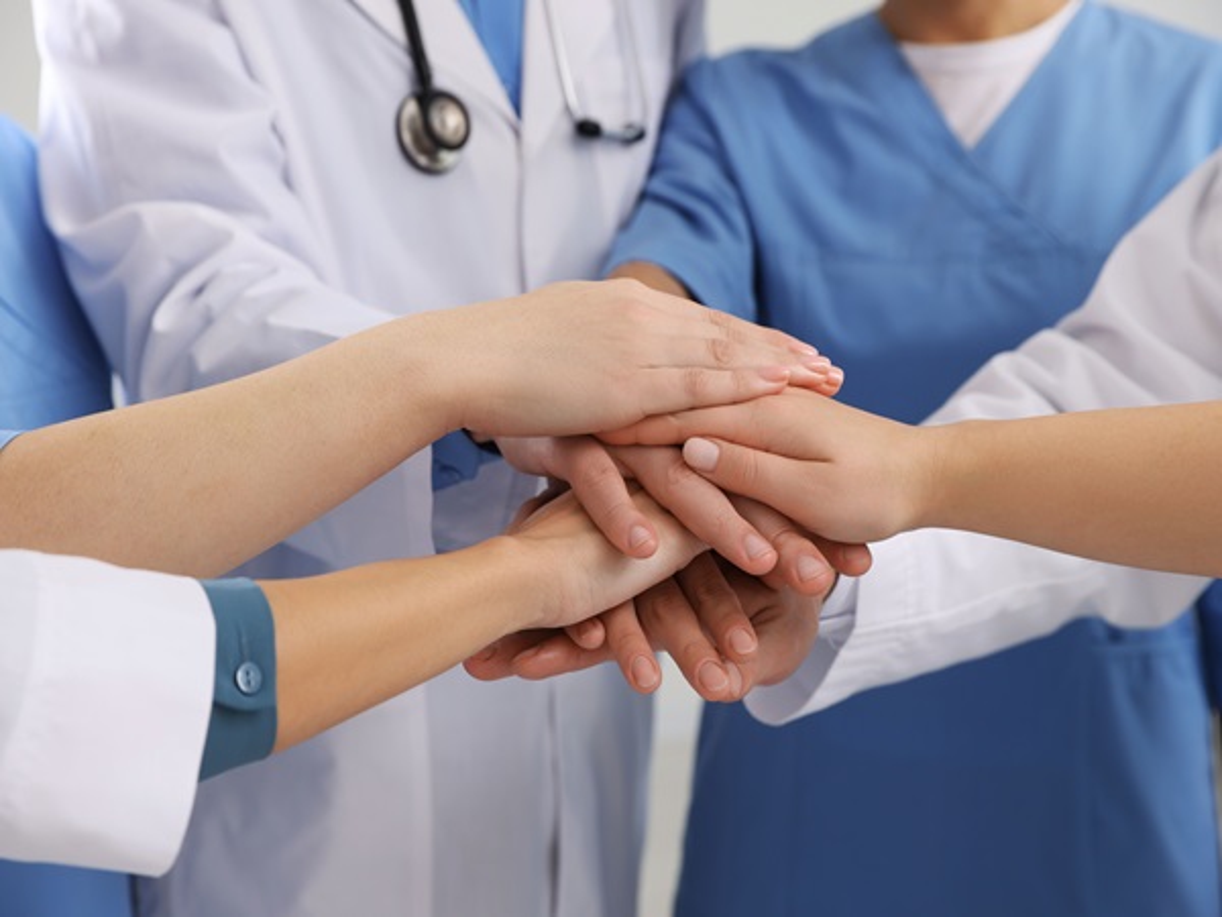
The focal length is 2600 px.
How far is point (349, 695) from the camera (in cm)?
114.4
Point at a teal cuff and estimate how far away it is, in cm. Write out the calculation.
Location: (241, 677)
Edges: (235, 767), (243, 579)
Apparent span = sqrt((243 - 235)^2 + (767 - 579)^2) = 188 px
Actual span: about 7.9 cm
Depth = focal length * actual span / apparent span = 2600 * 7.9 / 188 = 109.3 cm
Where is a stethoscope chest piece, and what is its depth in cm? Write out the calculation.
Location: (432, 131)
Edges: (430, 92), (434, 174)
Apparent span = sqrt((434 - 430)^2 + (174 - 92)^2) = 82 px
Actual span: about 4.6 cm
Depth = focal length * actual span / apparent span = 2600 * 4.6 / 82 = 145.9 cm
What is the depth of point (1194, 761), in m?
1.506
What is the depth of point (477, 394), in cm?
132.0
